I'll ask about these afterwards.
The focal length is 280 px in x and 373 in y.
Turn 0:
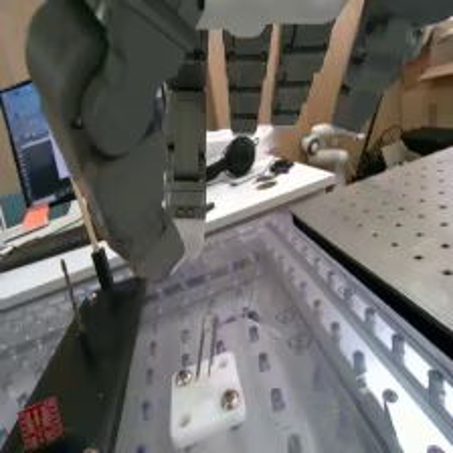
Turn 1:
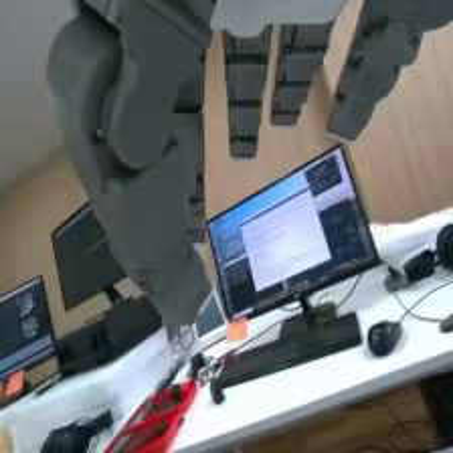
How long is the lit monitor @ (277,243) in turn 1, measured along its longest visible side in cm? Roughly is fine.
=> The longest side of the lit monitor @ (277,243) in turn 1 is approximately 53 centimeters.
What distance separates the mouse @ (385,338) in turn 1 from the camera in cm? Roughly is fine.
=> The mouse @ (385,338) in turn 1 is at a depth of 59 centimeters.
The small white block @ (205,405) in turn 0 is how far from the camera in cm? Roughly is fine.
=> The camera is separated from the small white block @ (205,405) in turn 0 by 15 centimeters.
